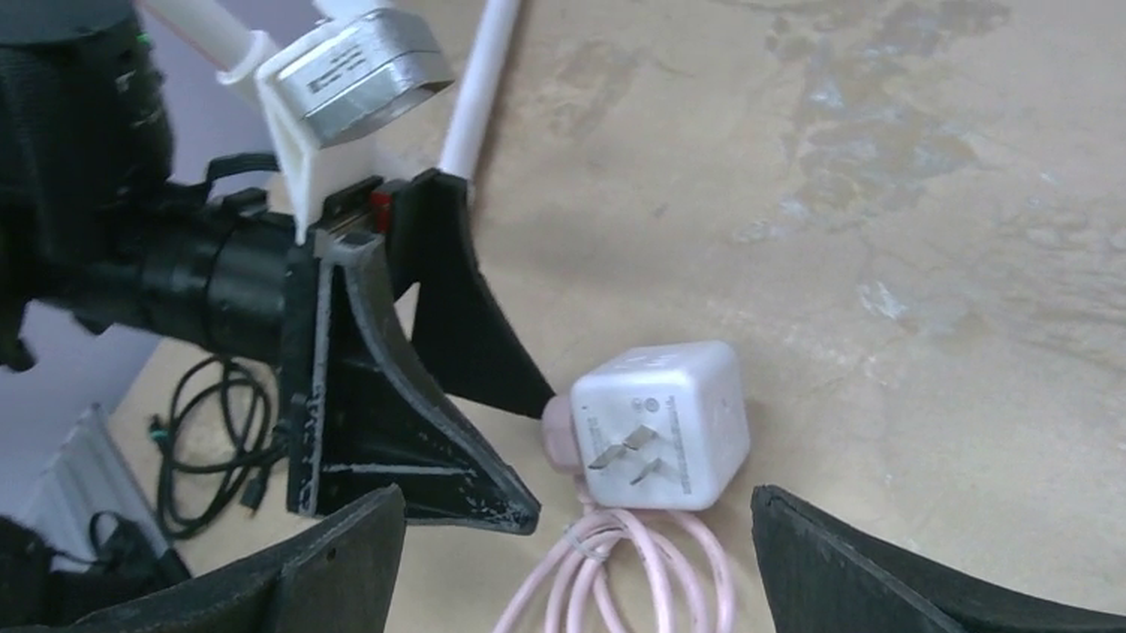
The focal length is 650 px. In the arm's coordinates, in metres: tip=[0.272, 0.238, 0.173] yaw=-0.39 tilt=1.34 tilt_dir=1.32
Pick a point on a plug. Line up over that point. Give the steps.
Plug: pixel (647, 422)
Where the gripper would land: (777, 586)
Error right in the image ≈ -0.023 m
Error up in the image ≈ 0.052 m
Image right, in the arm's axes = (cos(yaw), sin(yaw)) = (cos(-0.39), sin(-0.39)) = (0.925, -0.380)
Image up, in the arm's axes = (-sin(yaw), cos(yaw)) = (0.380, 0.925)
Move = error right · image right + error up · image up = -0.023 · (0.925, -0.380) + 0.052 · (0.380, 0.925) = (-0.002, 0.057) m
Goal = tip + move = (0.272, 0.238) + (-0.002, 0.057) = (0.270, 0.295) m
Length of the move = √((-0.002)² + 0.057²) = 0.057 m
Already lined up (within 0.02 m)? 0.057 ≥ 0.02, so no
